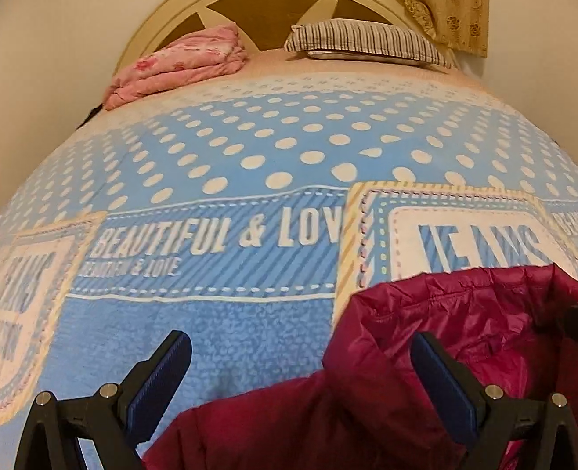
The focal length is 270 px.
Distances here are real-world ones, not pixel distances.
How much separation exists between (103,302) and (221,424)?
0.165m

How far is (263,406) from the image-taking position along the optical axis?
11.6cm

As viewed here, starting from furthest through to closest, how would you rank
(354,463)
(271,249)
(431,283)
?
1. (271,249)
2. (431,283)
3. (354,463)

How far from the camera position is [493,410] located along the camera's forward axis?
4.5cm

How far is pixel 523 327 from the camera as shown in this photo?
13.2 cm

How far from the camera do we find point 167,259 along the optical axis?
22.9cm

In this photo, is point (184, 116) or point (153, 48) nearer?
point (184, 116)

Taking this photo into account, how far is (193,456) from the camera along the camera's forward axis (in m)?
0.095

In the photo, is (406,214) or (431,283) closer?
(431,283)

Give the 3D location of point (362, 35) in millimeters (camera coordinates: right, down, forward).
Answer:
(263, -756, 785)

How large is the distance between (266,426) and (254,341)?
0.224 ft

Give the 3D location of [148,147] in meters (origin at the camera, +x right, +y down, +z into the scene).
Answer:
(-0.252, -0.161, 0.422)

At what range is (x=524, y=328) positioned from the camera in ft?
0.432

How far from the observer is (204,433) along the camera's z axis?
0.105 meters

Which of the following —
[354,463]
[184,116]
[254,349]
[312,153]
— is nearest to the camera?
[354,463]

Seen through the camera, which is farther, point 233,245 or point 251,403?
point 233,245

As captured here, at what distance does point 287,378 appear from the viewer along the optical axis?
0.152m

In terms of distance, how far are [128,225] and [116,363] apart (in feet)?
0.538

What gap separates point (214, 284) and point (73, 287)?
16.9 cm

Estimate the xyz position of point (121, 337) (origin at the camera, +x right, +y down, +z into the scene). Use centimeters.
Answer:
(-13.4, 7.8, 17.4)

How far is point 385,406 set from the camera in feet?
0.291

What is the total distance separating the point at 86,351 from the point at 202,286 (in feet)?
0.403

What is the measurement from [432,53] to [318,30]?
1.461 ft
